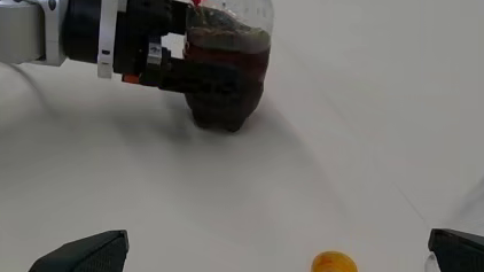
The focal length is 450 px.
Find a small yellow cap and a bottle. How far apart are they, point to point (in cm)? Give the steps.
Small yellow cap: at (333, 269), depth ≈ 29.5 cm
Bottle: at (231, 12), depth ≈ 31.4 cm
Gap across the image ≈ 19.1 cm
Depth gap = 31.4 - 29.5 = 1.9 cm
Total distance = √(gap across the image² + depth gap²) = √(19.1² + 1.9²) = 19.2 cm
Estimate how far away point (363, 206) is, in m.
0.350
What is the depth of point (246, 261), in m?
0.302
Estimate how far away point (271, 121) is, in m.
0.401
